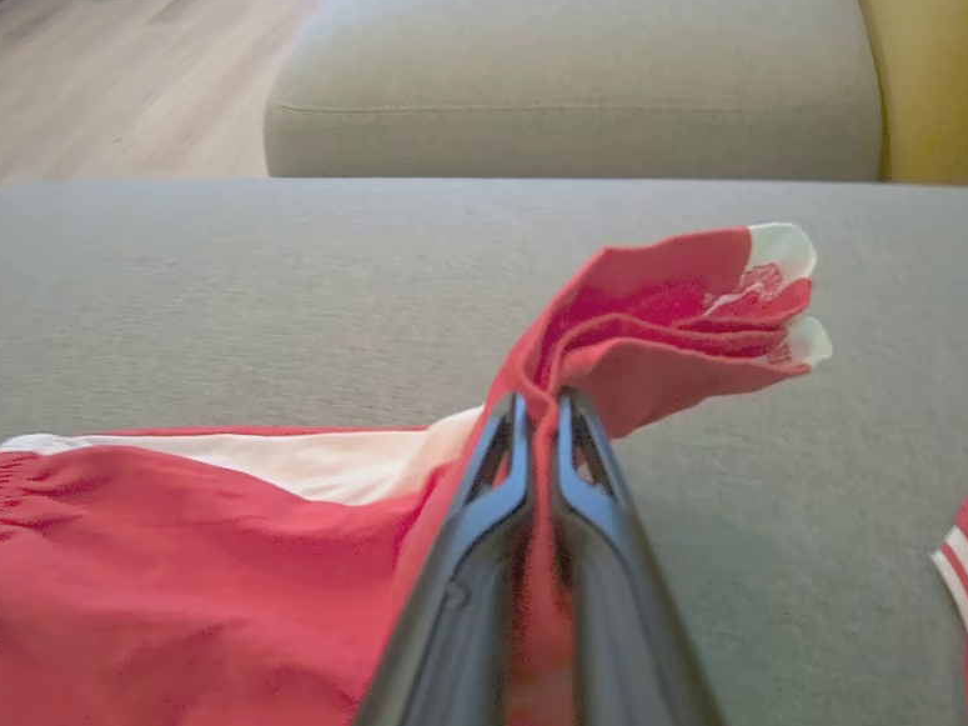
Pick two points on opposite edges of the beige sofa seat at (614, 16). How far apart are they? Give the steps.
Real span ≈ 52.0 cm
Edges: (319, 14), (864, 18)
Span in pixels = √((864 − 319)² + (18 − 14)²) = 545 px
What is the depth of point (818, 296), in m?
0.288
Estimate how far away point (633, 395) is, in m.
0.137
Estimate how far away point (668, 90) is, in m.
0.493
